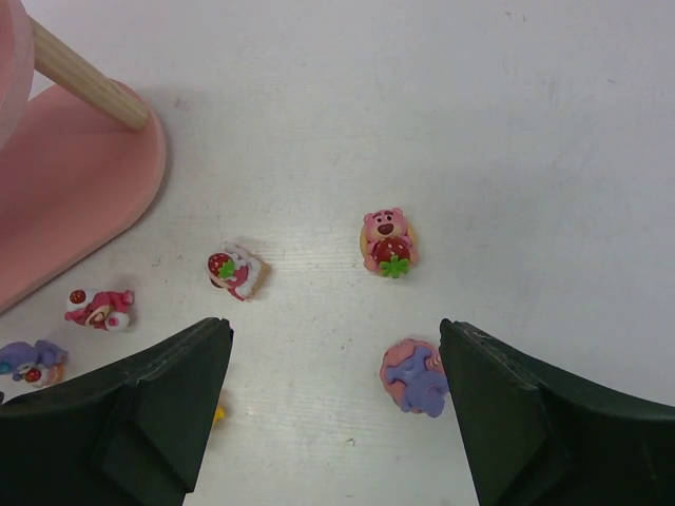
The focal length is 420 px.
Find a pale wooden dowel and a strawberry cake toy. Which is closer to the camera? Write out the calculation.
Pale wooden dowel: at (59, 63), depth ≈ 31.3 cm
Strawberry cake toy: at (237, 271), depth ≈ 36.6 cm
Comparison: 31.3 < 36.6
Answer: pale wooden dowel
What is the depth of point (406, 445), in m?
0.378
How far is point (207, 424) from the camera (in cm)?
12.4
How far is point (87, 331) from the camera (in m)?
0.434
